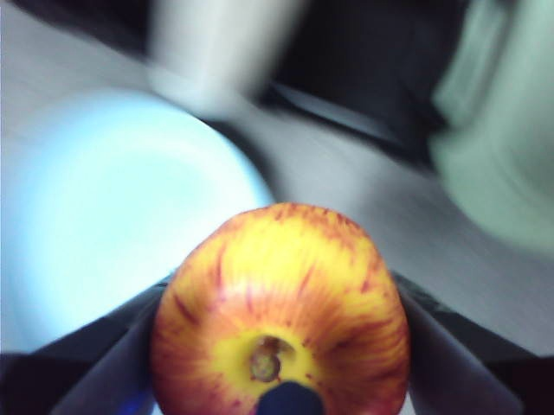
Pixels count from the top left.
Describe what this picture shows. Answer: A red and yellow fruit that looks like an apple is close to the camera at the gripper, with a pale blue round dish and other blurry items on a grey surface behind it.
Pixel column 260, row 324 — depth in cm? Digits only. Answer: 8.3
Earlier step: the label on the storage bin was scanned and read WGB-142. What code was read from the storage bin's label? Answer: The storage bin's label read WGB-142.
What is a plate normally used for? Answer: A plate is normally used for holding or serving food.
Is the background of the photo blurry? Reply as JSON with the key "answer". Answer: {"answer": "yes"}
